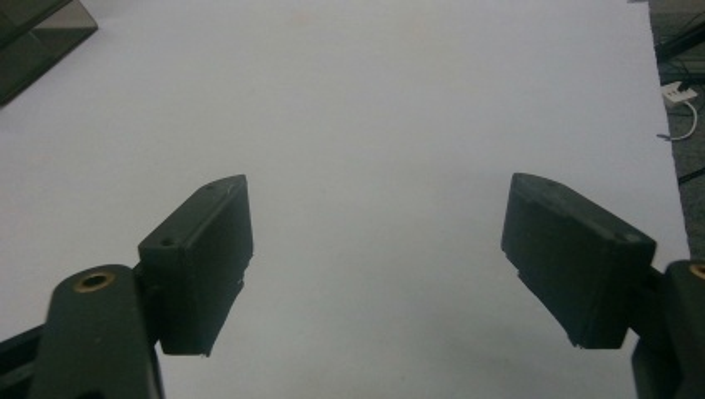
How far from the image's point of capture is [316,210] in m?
0.187

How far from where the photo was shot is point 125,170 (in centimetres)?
23.8

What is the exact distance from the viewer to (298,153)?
215 mm

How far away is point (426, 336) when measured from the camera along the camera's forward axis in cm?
14.0

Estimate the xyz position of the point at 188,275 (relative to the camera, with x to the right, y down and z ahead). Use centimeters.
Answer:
(-3.2, 1.5, 7.0)

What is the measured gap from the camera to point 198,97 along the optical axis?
27.5cm

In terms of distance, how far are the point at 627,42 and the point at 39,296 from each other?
14.22 inches

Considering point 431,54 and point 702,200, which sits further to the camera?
point 702,200

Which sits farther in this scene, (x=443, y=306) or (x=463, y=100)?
(x=463, y=100)

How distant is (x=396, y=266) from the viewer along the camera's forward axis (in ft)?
0.523

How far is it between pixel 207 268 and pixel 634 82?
0.766 feet

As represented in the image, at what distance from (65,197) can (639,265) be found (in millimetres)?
294

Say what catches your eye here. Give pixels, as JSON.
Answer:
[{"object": "box", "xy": [37, 34]}]

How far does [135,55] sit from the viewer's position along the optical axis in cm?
34.4

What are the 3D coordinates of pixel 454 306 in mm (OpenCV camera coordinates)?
(41, 43, 144)

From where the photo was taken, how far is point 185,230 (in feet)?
0.242

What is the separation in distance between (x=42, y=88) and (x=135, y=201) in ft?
0.750

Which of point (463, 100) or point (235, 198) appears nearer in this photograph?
point (235, 198)
